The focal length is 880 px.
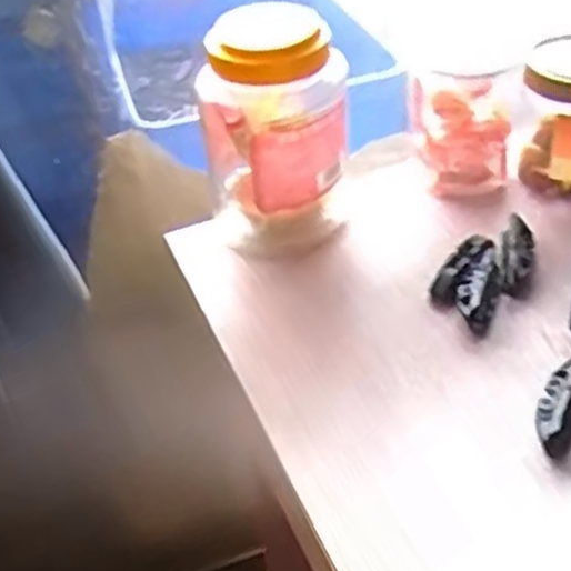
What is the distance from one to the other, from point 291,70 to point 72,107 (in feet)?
1.548

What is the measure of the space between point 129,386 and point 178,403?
71mm

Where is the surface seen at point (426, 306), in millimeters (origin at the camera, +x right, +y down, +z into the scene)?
(100, 14, 623)

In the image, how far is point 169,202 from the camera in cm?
101.7

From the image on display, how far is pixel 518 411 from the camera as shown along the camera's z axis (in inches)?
21.04

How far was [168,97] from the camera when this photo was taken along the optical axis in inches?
61.36

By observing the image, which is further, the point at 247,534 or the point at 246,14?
the point at 247,534

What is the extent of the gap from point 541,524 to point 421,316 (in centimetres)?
18.1

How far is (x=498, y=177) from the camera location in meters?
0.712

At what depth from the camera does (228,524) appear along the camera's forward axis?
1.276 m

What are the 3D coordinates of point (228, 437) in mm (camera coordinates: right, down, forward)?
(-79, 210, 1232)

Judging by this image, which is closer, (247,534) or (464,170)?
(464,170)

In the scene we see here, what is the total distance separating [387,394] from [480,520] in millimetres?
104

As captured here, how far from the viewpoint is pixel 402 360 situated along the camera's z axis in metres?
0.584

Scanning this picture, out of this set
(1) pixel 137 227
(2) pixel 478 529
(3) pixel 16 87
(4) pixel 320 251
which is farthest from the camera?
(1) pixel 137 227

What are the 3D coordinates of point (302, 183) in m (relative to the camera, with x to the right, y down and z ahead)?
(0.013, -0.075, 0.642)

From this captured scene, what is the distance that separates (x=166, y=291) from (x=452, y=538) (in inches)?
26.90

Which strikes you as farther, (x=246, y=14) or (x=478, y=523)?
(x=246, y=14)

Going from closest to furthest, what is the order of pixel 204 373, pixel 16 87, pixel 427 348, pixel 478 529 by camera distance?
pixel 478 529 < pixel 427 348 < pixel 16 87 < pixel 204 373

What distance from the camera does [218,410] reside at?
1.214 m

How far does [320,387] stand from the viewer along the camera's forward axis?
588 mm

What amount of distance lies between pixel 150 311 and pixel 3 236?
0.410m

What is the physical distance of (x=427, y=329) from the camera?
607mm
